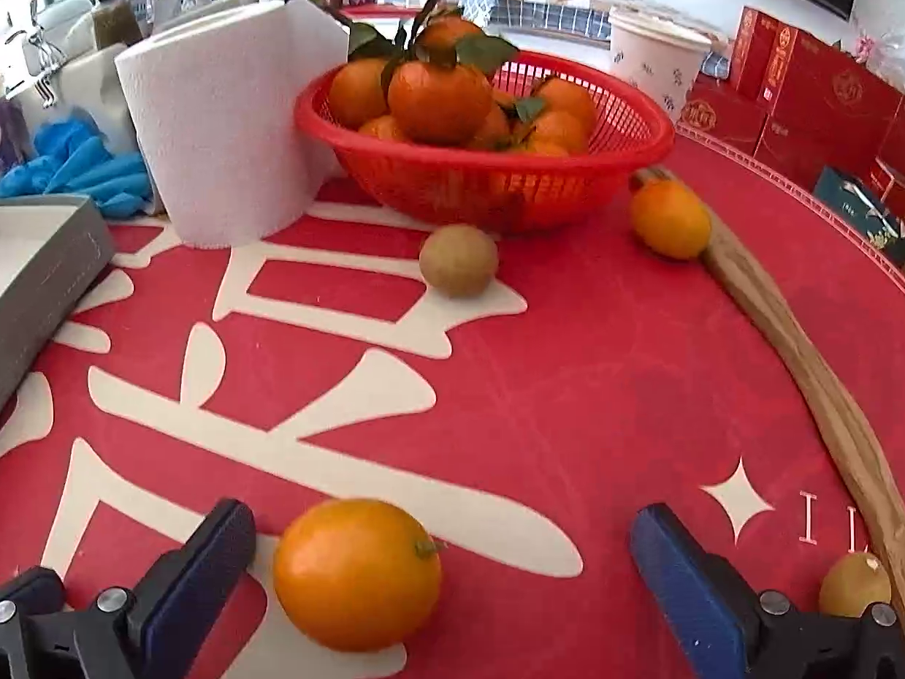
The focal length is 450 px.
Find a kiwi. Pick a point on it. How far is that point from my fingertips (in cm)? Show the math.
Where the fingertips would meet: at (445, 499), depth: about 12.9 cm
Kiwi: at (459, 256), depth: about 14.4 cm
Forward = object depth - fingertip depth = 14.4 - 12.9 = 1.5 cm
Right of the fingertips: about 0.5 cm
Down from the fingertips: about -7.5 cm
Distance = sqrt(forward^2 + right^2 + down^2) = sqrt(1.5^2 + 0.5^2 + (-7.5)^2) = 7.7 cm
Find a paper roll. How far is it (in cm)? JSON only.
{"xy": [211, 90], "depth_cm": 12.4}
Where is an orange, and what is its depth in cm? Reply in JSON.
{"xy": [357, 566], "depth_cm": 7.9}
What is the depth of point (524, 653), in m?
0.093
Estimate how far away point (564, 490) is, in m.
0.118
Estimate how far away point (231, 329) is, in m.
0.152
